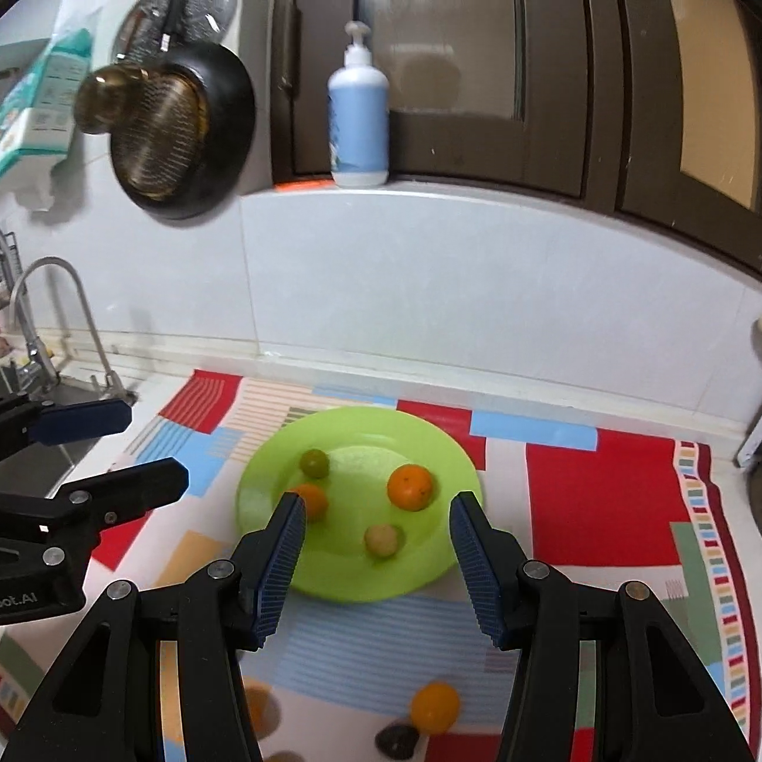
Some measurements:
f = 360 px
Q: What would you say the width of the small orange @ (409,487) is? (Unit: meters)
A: 0.038 meters wide.
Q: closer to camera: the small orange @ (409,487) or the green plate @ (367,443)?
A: Pretty sure it's the small orange.
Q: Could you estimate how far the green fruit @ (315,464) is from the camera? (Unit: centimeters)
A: 32.5 centimeters, roughly.
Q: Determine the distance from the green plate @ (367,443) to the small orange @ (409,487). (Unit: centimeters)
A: Approximately 9.0 centimeters.
